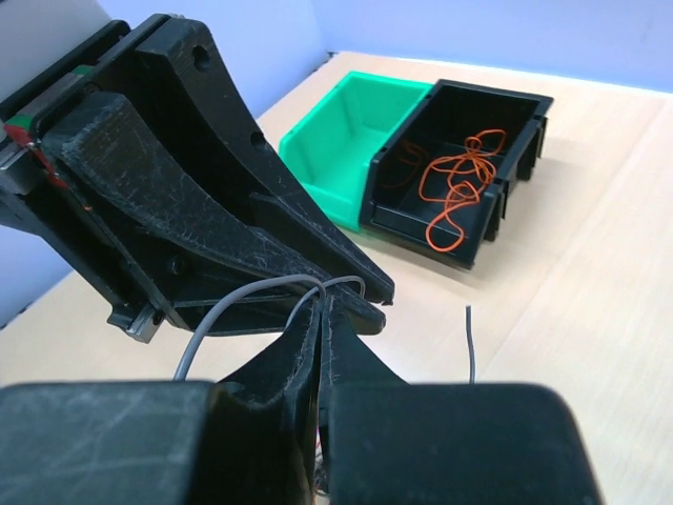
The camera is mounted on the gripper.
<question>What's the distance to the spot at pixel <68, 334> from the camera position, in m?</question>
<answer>0.487 m.</answer>
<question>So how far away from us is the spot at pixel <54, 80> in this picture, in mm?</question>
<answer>112 mm.</answer>
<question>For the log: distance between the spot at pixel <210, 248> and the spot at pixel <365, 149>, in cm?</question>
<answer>43.3 cm.</answer>
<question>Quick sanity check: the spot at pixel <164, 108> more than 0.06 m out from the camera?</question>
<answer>Yep.</answer>
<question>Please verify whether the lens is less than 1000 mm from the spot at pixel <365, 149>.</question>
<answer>Yep.</answer>
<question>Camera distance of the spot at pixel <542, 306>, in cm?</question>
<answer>34.2 cm.</answer>
